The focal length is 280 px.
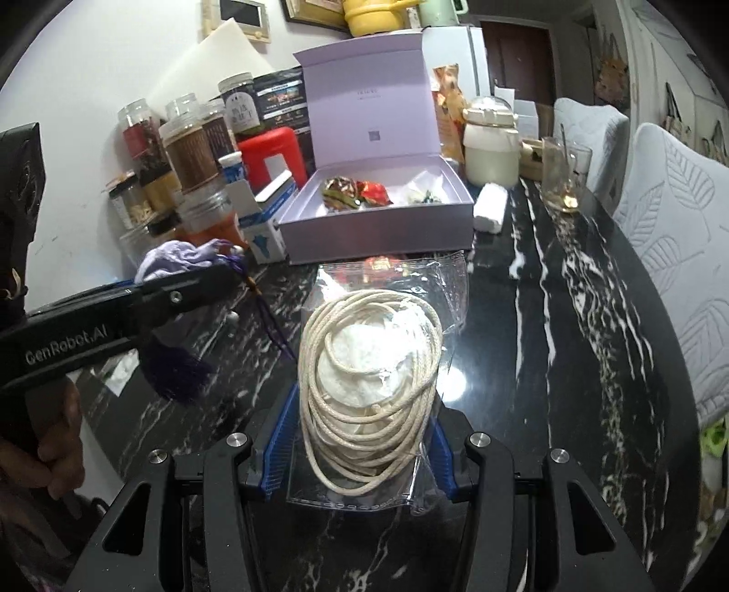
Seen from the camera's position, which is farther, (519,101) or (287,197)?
(519,101)

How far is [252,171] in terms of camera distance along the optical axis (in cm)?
36.7

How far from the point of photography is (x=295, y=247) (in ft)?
1.05

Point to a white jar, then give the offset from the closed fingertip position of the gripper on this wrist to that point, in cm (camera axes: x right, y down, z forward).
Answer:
[491, 148], offset (20.4, -28.8, 21.7)

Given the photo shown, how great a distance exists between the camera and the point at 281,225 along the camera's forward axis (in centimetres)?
30.0

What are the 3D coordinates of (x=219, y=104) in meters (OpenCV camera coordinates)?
(-0.194, -0.287, 0.275)

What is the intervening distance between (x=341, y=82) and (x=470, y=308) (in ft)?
1.47

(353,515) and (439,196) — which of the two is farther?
(439,196)

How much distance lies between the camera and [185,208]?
0.971 ft

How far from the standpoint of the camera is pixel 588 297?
214 millimetres

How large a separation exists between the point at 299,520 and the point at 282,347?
148mm

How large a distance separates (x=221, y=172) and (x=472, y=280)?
0.34 meters

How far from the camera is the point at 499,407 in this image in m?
0.17

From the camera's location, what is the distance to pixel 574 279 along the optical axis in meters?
0.23

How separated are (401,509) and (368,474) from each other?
2.83 inches

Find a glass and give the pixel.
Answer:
[563, 176]

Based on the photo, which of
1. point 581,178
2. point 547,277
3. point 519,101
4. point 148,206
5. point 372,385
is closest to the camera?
point 372,385

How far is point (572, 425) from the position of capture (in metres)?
0.14

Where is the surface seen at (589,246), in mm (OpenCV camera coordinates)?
(304, -85, 269)
